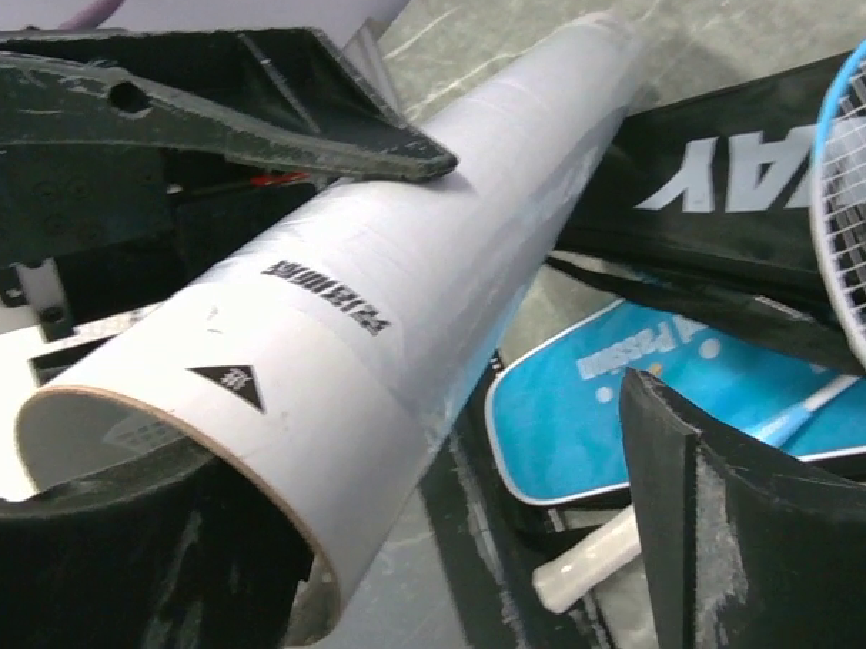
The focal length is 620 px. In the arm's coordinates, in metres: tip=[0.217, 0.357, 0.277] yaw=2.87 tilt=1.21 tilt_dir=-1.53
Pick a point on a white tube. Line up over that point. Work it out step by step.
White tube: at (307, 360)
Where the gripper would land: (485, 381)
Gap right in the picture ~ 0.008 m (measured parallel to the ground, though from here the point appears left of the landing spot)
Gap up in the picture ~ -0.001 m
Picture right, in the arm's axes = (cos(yaw), sin(yaw)) = (cos(2.87), sin(2.87)) = (-0.963, 0.268)
Picture up, in the arm's axes = (-sin(yaw), cos(yaw)) = (-0.268, -0.963)
Move = gap right * picture right + gap up * picture up = 0.008 * (-0.963, 0.268) + (-0.001) * (-0.268, -0.963) = (-0.007, 0.003) m
Goal = tip + move = (0.217, 0.357) + (-0.007, 0.003) = (0.210, 0.360) m
Distance to move = sqrt((-0.007)**2 + 0.003**2) = 0.008 m
Lined up to begin with (within 0.02 m)? 0.008 < 0.02, so yes
